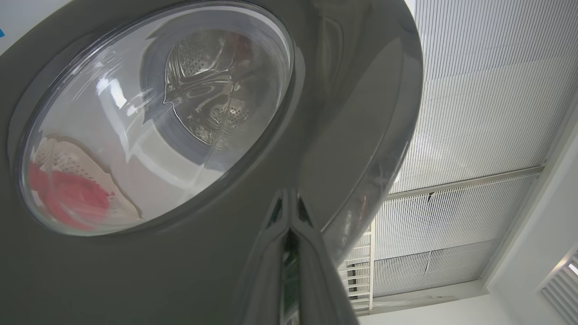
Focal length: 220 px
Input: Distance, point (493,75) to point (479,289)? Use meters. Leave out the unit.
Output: 2.32
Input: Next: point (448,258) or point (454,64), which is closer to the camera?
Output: point (454,64)
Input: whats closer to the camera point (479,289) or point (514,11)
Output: point (514,11)
